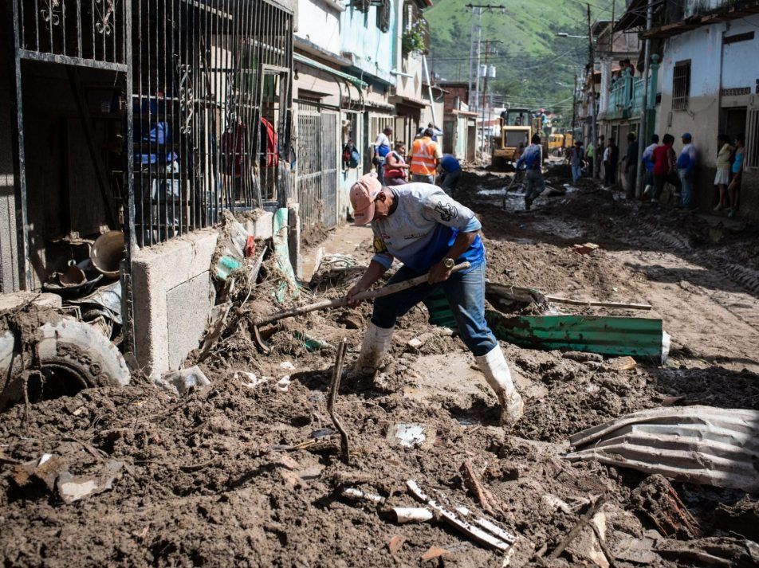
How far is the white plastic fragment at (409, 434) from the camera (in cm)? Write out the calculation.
Edges: (386, 435), (426, 435)
Actual span: about 24.6 cm
Span in the image = 426 - 386 = 40 px
Focal length: about 800 px
Distance = focal length * actual span / span in the image = 800 * 24.6 / 40 = 492.0 cm
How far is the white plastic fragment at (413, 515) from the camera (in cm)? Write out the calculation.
Edges: (394, 515), (433, 515)
Actual span: about 18.8 cm
Span in the image = 433 - 394 = 39 px
Distance = focal length * actual span / span in the image = 800 * 18.8 / 39 = 385.6 cm
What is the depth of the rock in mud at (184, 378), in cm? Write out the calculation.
Edges: (158, 386), (204, 374)
Actual span: about 32.5 cm
Span in the image = sqrt((204 - 158)^2 + (386 - 374)^2) = 48 px
Distance = focal length * actual span / span in the image = 800 * 32.5 / 48 = 541.7 cm
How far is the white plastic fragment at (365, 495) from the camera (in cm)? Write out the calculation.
Edges: (341, 491), (385, 500)
Actual span: about 21.8 cm
Span in the image = sqrt((385 - 341)^2 + (500 - 491)^2) = 45 px
Distance = focal length * actual span / span in the image = 800 * 21.8 / 45 = 387.6 cm
